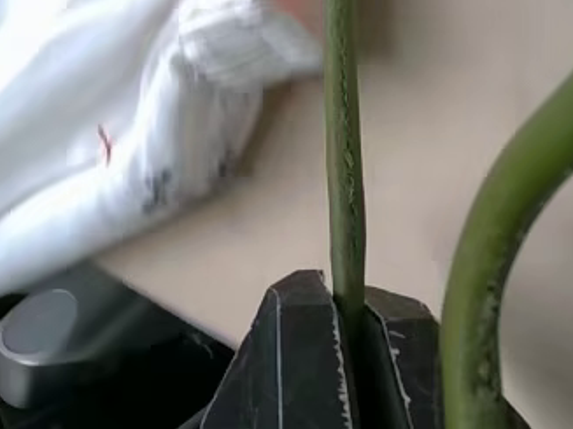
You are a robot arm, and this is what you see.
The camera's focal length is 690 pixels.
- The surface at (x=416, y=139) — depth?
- The camera is 0.130 m from the surface at (x=416, y=139).
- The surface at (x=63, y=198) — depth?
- The camera is 0.185 m from the surface at (x=63, y=198).
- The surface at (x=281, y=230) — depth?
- The camera is 0.151 m from the surface at (x=281, y=230).
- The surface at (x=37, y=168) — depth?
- The camera is 0.196 m from the surface at (x=37, y=168).
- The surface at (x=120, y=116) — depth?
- The camera is 0.175 m from the surface at (x=120, y=116).
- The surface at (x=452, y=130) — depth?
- The camera is 0.126 m from the surface at (x=452, y=130).
